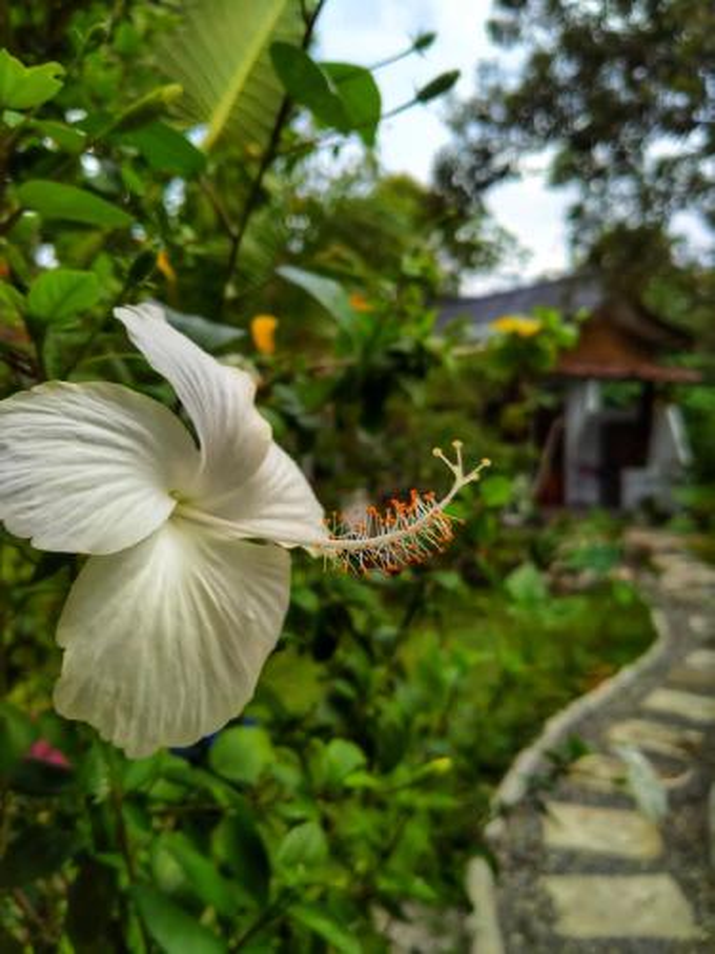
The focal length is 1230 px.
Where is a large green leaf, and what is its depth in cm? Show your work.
Position in the image: (71, 205)
Opposite edges: (18, 189), (132, 220)
Size in the image = √((132 − 18)² + (220 − 189)²) = 118 px
True size ≈ 5.2 cm
Depth = focal length × true size / size in the image = 1230 × 5.2 / 118 = 54.2 cm
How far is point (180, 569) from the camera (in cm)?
47.4
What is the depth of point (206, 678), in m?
0.469
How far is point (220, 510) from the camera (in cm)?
50.2
